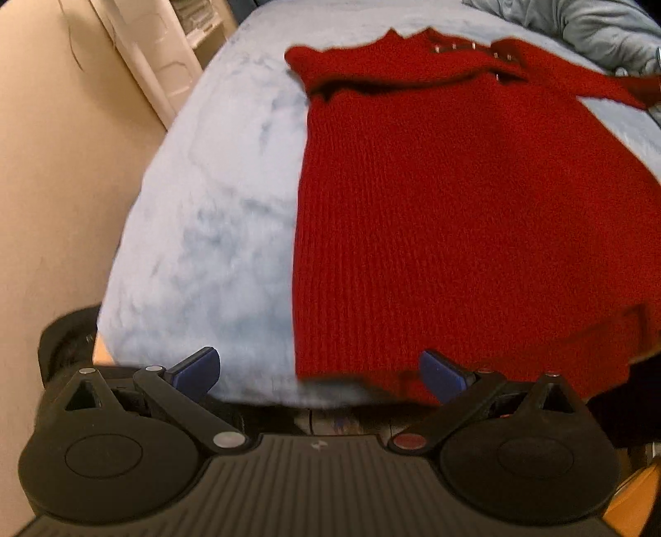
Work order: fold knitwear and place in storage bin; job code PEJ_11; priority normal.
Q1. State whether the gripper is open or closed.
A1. The gripper is open.

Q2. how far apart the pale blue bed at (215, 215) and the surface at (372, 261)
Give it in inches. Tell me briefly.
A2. ~6.6 in

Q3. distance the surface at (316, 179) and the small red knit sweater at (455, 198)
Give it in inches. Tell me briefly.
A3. Around 5.0 in.

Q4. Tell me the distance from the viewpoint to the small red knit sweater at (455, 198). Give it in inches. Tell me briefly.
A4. About 9.5 in from the camera.

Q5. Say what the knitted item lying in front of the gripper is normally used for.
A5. Wearing to keep warm

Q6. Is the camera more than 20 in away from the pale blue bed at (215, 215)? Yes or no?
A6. no

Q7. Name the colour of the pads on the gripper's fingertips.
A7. The fingertip pads are dark blue.

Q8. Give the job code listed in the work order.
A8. The job code is PEJ_11.

